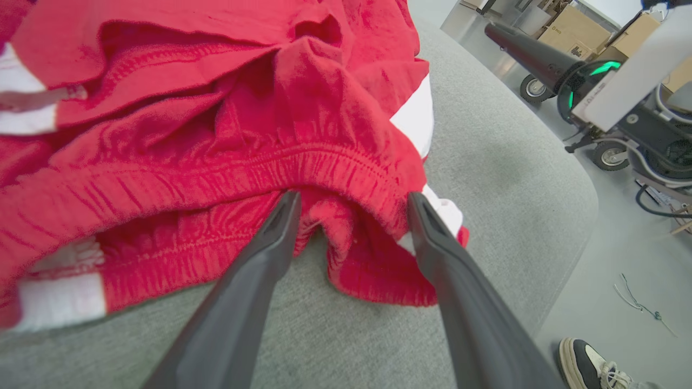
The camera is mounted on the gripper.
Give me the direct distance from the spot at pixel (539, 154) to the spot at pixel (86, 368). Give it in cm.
41.8 centimeters
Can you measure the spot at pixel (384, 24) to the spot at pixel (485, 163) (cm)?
15.3 centimeters
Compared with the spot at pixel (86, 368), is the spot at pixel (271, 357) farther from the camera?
Yes
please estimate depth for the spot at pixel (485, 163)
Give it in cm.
24.5 centimeters
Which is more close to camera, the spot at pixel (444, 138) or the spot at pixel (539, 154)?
The spot at pixel (444, 138)
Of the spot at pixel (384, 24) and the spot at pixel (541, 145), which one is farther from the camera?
The spot at pixel (541, 145)
